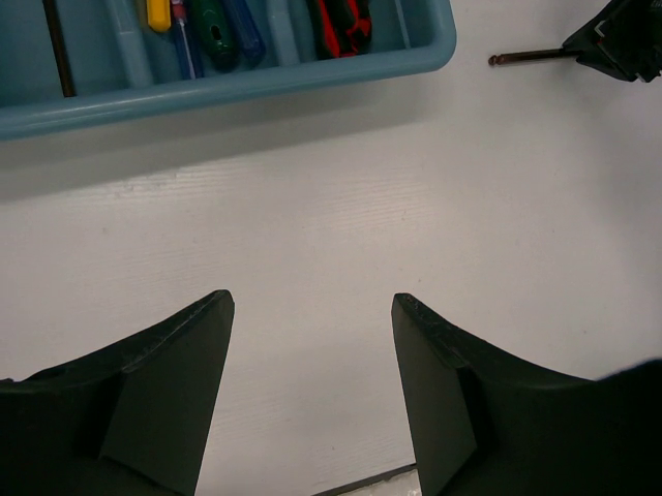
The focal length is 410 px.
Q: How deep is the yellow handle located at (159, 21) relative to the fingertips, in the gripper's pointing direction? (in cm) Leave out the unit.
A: 27.2
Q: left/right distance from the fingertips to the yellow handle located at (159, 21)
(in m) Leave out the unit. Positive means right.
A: -0.133
